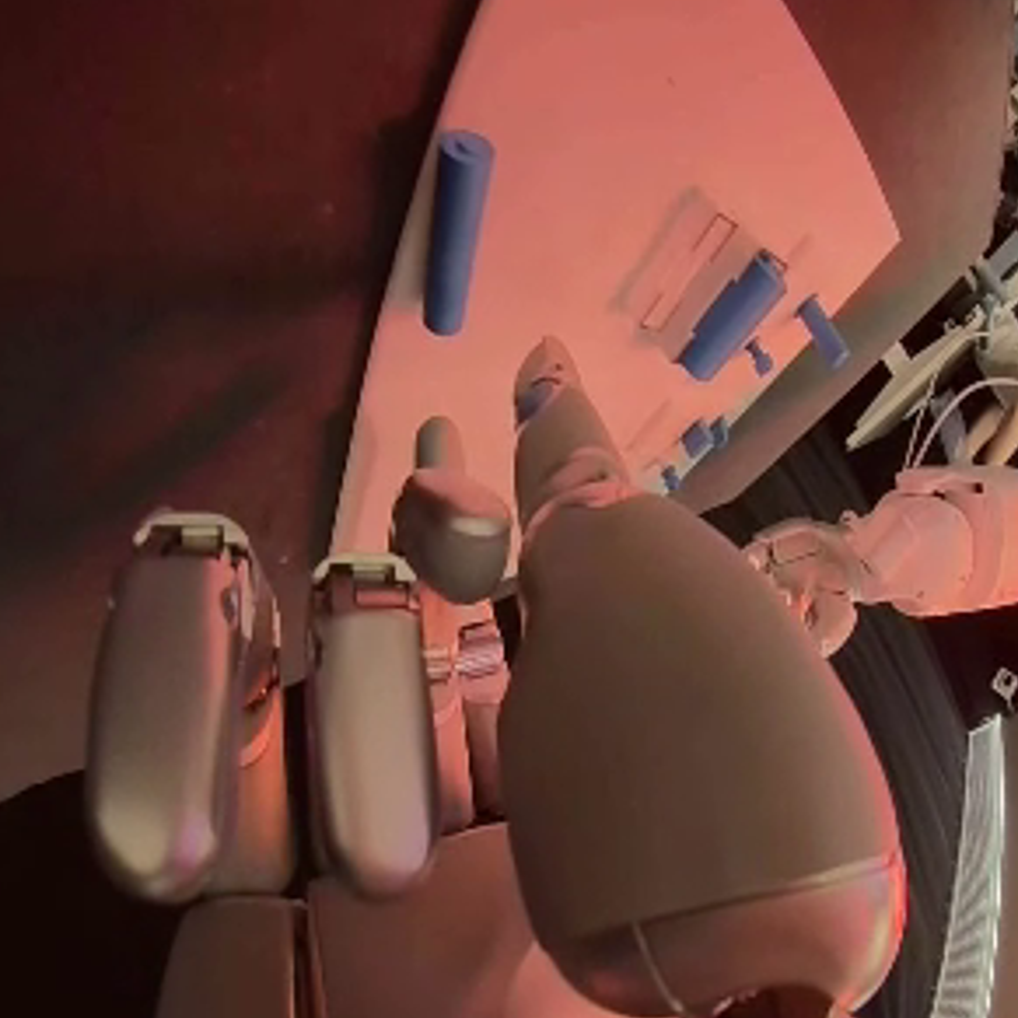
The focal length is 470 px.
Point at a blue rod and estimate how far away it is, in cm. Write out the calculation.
Location: (460, 232)
Edge pixels: (445, 335), (467, 130)
Span in pixels = √((467 - 445)² + (335 - 130)²) = 206 px
True span ≈ 4.9 cm
Depth = focal length × true span / span in pixels = 470 × 4.9 / 206 = 11.2 cm
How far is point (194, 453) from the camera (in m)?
0.133
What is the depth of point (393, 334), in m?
0.146
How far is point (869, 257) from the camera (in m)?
0.290
